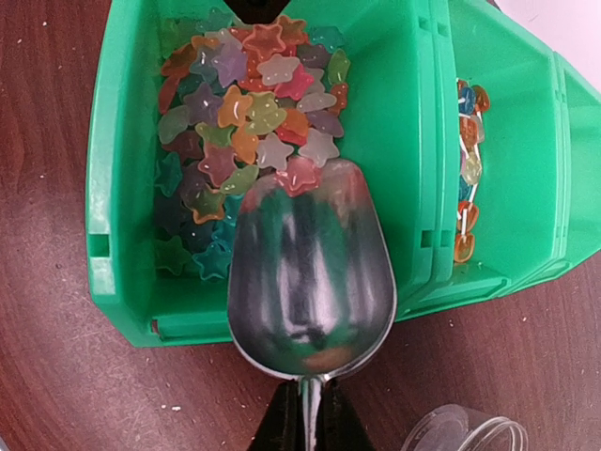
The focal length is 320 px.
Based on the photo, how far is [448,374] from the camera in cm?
21.1

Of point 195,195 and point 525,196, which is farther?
point 525,196

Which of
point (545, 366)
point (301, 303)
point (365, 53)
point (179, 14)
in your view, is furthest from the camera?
point (545, 366)

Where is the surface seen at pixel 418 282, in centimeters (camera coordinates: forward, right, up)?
(11.5, 4.3, -2.2)

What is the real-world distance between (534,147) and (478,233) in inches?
3.12

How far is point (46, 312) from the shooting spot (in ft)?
0.425

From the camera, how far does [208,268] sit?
15.3cm

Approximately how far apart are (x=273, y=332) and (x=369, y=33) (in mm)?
141

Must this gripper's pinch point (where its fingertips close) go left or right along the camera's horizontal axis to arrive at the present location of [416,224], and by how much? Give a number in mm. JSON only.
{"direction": "right", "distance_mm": 39}

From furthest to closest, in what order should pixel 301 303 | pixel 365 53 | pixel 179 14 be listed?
pixel 365 53 → pixel 179 14 → pixel 301 303

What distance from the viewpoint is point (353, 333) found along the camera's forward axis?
92mm

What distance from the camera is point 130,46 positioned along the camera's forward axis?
0.256ft

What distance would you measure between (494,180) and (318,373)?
0.198 metres

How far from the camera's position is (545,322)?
0.268m

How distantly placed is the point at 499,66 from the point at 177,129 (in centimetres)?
20.8

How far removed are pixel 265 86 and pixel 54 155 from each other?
129mm

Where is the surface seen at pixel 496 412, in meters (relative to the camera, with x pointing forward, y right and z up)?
(0.227, 0.180, -0.178)

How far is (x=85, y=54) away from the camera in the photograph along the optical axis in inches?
6.12

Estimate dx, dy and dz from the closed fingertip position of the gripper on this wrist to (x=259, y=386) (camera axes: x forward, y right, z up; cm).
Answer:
(7.3, -2.8, -3.9)

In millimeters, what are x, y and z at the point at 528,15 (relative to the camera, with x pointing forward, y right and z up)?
(352, 363, 339)

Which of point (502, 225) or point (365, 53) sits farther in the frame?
point (502, 225)

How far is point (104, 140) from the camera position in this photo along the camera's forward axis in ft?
0.252

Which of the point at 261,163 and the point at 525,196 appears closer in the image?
the point at 261,163

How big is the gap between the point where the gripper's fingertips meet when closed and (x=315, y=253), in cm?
4.6

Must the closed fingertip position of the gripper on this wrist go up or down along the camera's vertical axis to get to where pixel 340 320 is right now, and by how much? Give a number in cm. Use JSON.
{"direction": "up", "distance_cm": 2.5}

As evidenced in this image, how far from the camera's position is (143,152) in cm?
11.3

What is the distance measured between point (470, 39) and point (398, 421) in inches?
10.09
